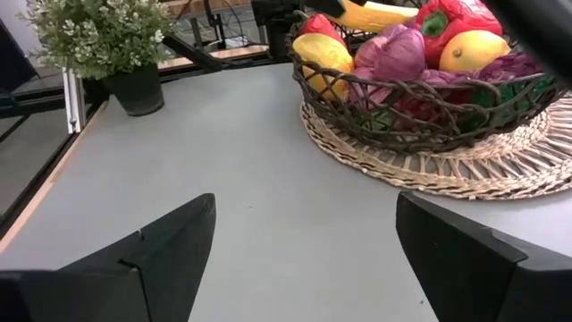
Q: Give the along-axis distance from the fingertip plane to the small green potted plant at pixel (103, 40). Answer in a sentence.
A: The approach depth from the fingertips to the small green potted plant at pixel (103, 40) is about 29.5 cm.
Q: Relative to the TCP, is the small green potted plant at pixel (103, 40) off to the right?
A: No
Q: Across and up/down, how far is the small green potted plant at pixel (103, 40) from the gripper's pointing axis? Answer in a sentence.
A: To line the gripper up with the small green potted plant at pixel (103, 40) in its own frame, it should move 23.8 cm left and 6.7 cm up.
